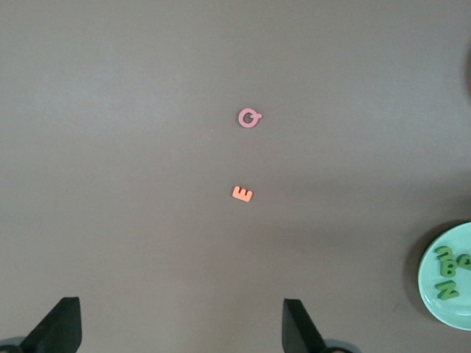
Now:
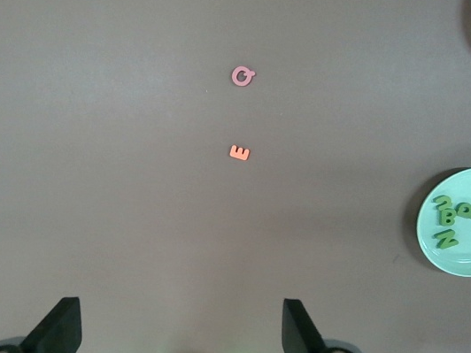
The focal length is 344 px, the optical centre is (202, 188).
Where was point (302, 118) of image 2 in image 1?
[306, 162]
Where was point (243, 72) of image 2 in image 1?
[249, 114]
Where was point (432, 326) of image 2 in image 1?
out of view
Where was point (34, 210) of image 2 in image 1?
[28, 240]
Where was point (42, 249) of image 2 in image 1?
[33, 281]
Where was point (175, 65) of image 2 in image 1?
[182, 103]
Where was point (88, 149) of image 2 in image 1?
[87, 182]
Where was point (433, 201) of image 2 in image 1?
[434, 251]
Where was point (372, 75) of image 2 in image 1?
[377, 124]
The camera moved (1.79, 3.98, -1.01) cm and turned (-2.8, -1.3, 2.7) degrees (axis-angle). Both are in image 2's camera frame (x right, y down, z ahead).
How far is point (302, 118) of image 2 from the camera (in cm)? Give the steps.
Same point in image 1: (306, 162)
Lens distortion: small
Without the rotation = (306, 162) rotated by (2.8, 1.3, -2.7) degrees = (313, 140)
Shift in y = 140 - 118 = 22 px
Pixels from centre = 140 - 188 = -48 px
Depth = (focal length * move down - pixels from centre * move ahead) / shift = (344 * 3.98 - (-48) * (-1.01)) / 22 = (1369.12 - 48.48) / 22 = 1320.64 / 22 = 60.0 cm
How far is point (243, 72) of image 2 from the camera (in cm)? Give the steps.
Same point in image 1: (249, 114)
Lens distortion: small
Without the rotation = (249, 114) rotated by (2.8, 1.3, -2.7) degrees = (254, 94)
Shift in y = 94 - 72 = 22 px
Pixels from centre = 94 - 188 = -94 px
Depth = (focal length * move down - pixels from centre * move ahead) / shift = (344 * 3.98 - (-94) * (-1.01)) / 22 = (1369.12 - 94.94) / 22 = 1274.18 / 22 = 57.9 cm
